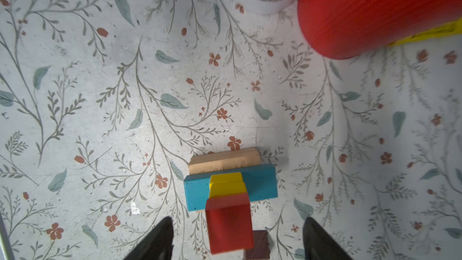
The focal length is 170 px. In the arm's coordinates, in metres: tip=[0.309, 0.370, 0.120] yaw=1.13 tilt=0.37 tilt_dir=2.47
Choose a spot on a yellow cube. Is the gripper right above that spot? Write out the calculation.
Yellow cube: at (227, 184)
Going straight down, the gripper lands at: (233, 204)
Offset right in the image ~ -0.003 m
Offset up in the image ~ 0.001 m
Image right, in the arm's axes = (cos(yaw), sin(yaw)) = (cos(1.13), sin(1.13)) = (0.427, 0.904)
Image up, in the arm's axes = (-sin(yaw), cos(yaw)) = (-0.904, 0.427)
Move = offset right * image right + offset up * image up = -0.003 * (0.427, 0.904) + 0.001 * (-0.904, 0.427) = (-0.002, -0.002) m
Target = tip + move = (0.309, 0.370) + (-0.002, -0.002) = (0.307, 0.368) m
Distance to move = sqrt((-0.002)**2 + (-0.002)**2) = 0.003 m
Lined up (within 0.02 m)? 0.003 < 0.02, so yes
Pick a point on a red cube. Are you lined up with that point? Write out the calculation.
Red cube: at (227, 210)
Going straight down, the gripper lands at: (233, 204)
Offset right in the image ~ -0.004 m
Offset up in the image ~ -0.002 m
Image right, in the arm's axes = (cos(yaw), sin(yaw)) = (cos(1.13), sin(1.13)) = (0.427, 0.904)
Image up, in the arm's axes = (-sin(yaw), cos(yaw)) = (-0.904, 0.427)
Move = offset right * image right + offset up * image up = -0.004 * (0.427, 0.904) + (-0.002) * (-0.904, 0.427) = (0.000, -0.004) m
Target = tip + move = (0.309, 0.370) + (0.000, -0.004) = (0.309, 0.366) m
Distance to move = sqrt(0.000**2 + (-0.004)**2) = 0.004 m
Lined up (within 0.02 m)? 0.004 < 0.02, so yes
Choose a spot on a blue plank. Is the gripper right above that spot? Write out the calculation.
Blue plank: at (258, 175)
Going straight down, the gripper lands at: (233, 204)
Offset right in the image ~ 0.028 m
Offset up in the image ~ -0.001 m
Image right, in the arm's axes = (cos(yaw), sin(yaw)) = (cos(1.13), sin(1.13)) = (0.427, 0.904)
Image up, in the arm's axes = (-sin(yaw), cos(yaw)) = (-0.904, 0.427)
Move = offset right * image right + offset up * image up = 0.028 * (0.427, 0.904) + (-0.001) * (-0.904, 0.427) = (0.013, 0.025) m
Target = tip + move = (0.309, 0.370) + (0.013, 0.025) = (0.322, 0.395) m
Distance to move = sqrt(0.013**2 + 0.025**2) = 0.028 m
Lined up (within 0.02 m)? 0.028 >= 0.02, so no
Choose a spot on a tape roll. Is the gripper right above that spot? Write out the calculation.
Tape roll: at (265, 3)
Going straight down, the gripper lands at: (233, 204)
Offset right in the image ~ 0.038 m
Offset up in the image ~ 0.158 m
Image right, in the arm's axes = (cos(yaw), sin(yaw)) = (cos(1.13), sin(1.13)) = (0.427, 0.904)
Image up, in the arm's axes = (-sin(yaw), cos(yaw)) = (-0.904, 0.427)
Move = offset right * image right + offset up * image up = 0.038 * (0.427, 0.904) + 0.158 * (-0.904, 0.427) = (-0.127, 0.102) m
Target = tip + move = (0.309, 0.370) + (-0.127, 0.102) = (0.182, 0.472) m
Distance to move = sqrt((-0.127)**2 + 0.102**2) = 0.163 m
Lined up (within 0.02 m)? 0.163 >= 0.02, so no
